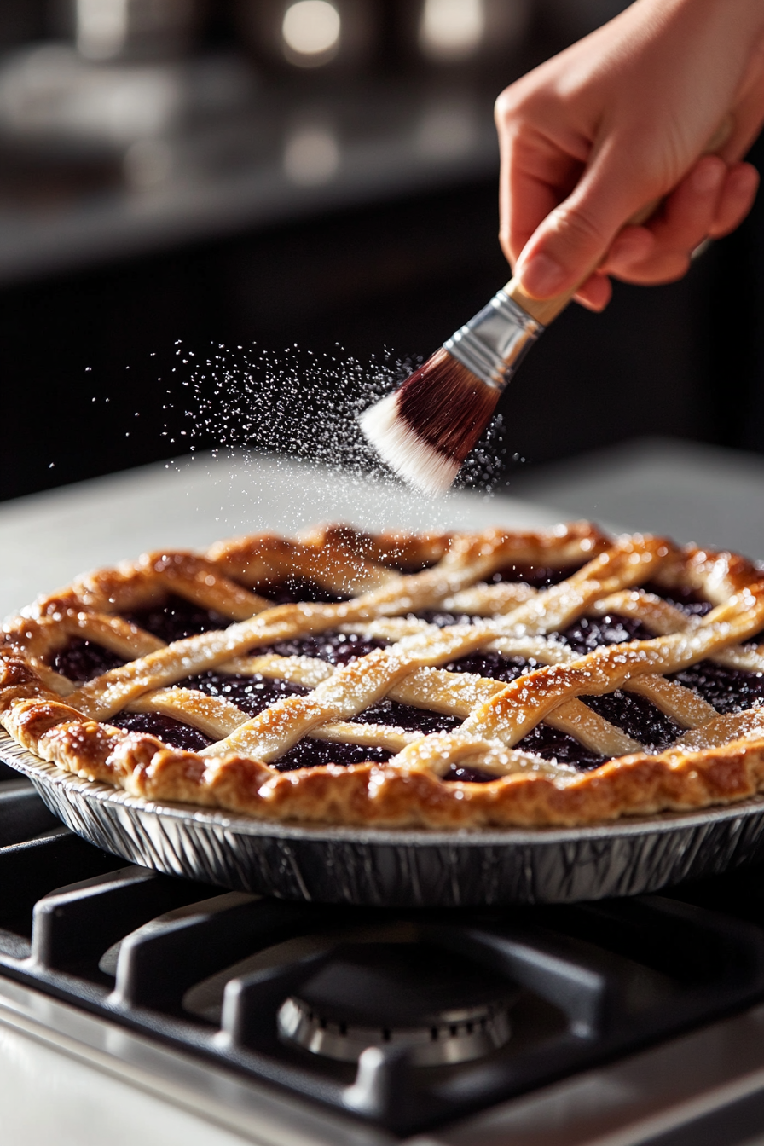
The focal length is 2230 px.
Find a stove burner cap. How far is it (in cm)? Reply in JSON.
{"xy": [399, 1005], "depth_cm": 64.3}
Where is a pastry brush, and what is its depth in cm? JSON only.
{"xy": [469, 380], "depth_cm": 79.1}
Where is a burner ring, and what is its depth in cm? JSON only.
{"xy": [419, 1039], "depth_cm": 63.5}
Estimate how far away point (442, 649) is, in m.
0.812
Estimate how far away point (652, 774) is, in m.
0.691
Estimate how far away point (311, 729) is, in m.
0.756
